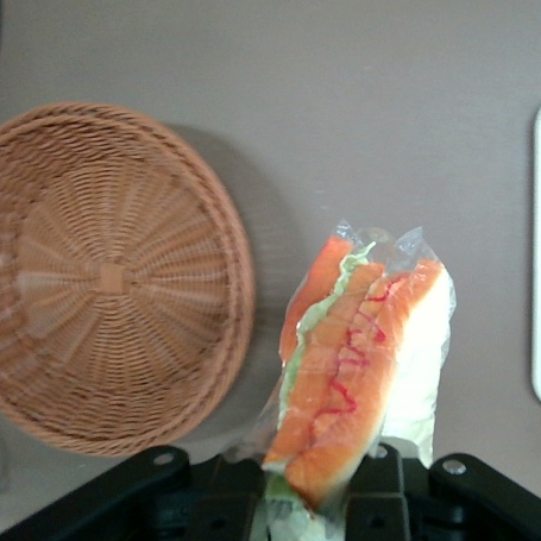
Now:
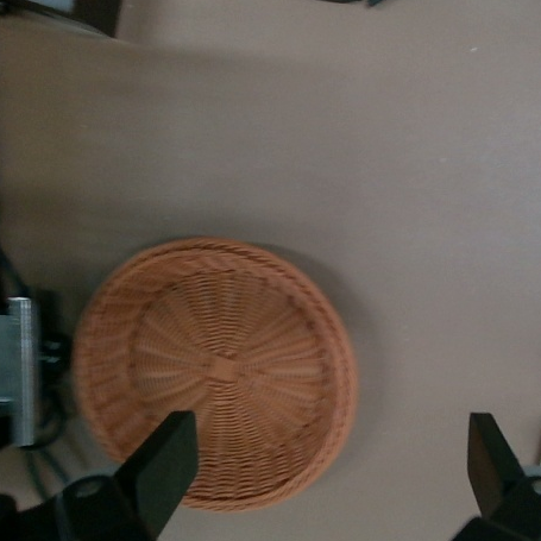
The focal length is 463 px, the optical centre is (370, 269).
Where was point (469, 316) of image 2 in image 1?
[397, 163]
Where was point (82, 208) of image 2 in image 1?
out of view
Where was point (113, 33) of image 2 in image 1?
out of view
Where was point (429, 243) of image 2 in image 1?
[329, 77]
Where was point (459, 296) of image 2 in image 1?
[380, 139]
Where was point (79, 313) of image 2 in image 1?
out of view
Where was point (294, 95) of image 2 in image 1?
out of view
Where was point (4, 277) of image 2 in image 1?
out of view
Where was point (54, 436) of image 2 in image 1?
out of view
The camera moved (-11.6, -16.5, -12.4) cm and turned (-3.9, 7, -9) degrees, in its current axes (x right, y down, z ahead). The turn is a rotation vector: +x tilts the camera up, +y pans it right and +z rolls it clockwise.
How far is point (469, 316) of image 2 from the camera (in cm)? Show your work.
In image 1: (397, 163)
Lens distortion: small
With the camera's turn undone = (397, 163) rotated by (3.9, -7, 9) degrees = (360, 131)
Disparity in y = 131 - 316 = -185 px
Pixels from centre = 131 - 269 = -138 px
Depth = (focal length * move down - pixels from centre * move ahead) / disparity = (463 * (-16.5) - (-138) * (-12.4)) / (-185) = (-7639.5 - 1711.2) / (-185) = -9350.7 / (-185) = 50.5 cm
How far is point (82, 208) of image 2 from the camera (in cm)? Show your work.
In image 1: out of view, so can't triangulate
Depth by eye ≈ 50.0 cm
